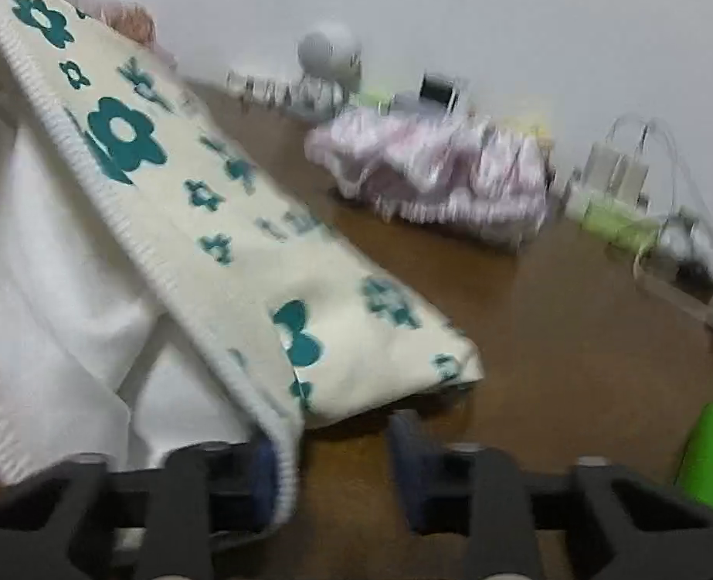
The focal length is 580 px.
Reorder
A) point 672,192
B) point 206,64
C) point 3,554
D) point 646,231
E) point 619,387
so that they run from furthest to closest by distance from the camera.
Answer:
point 206,64 > point 672,192 > point 646,231 > point 619,387 > point 3,554

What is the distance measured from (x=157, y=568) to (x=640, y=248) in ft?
2.055

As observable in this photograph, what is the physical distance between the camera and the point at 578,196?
2.136ft

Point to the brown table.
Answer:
(574,348)

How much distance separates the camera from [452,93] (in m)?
0.683

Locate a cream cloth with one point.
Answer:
[156,147]

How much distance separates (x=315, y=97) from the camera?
746 millimetres

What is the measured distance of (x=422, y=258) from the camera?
39.2 centimetres

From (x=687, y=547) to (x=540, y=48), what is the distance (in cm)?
75.3

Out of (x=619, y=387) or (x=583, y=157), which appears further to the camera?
(x=583, y=157)

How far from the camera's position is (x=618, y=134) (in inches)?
27.69

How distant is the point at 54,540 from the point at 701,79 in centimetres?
82.9

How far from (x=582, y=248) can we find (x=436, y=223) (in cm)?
16.8

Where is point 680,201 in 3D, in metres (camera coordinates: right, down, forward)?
(0.449, -0.121, 0.704)

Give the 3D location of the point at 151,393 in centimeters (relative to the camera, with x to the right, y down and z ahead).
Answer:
(-5.7, 2.9, 15.1)

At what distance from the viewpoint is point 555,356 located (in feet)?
1.029

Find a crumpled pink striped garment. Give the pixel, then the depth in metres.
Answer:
(435, 178), 0.416 metres

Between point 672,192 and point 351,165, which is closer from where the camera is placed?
point 351,165

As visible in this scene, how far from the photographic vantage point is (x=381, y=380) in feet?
0.688

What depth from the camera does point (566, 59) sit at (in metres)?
0.688
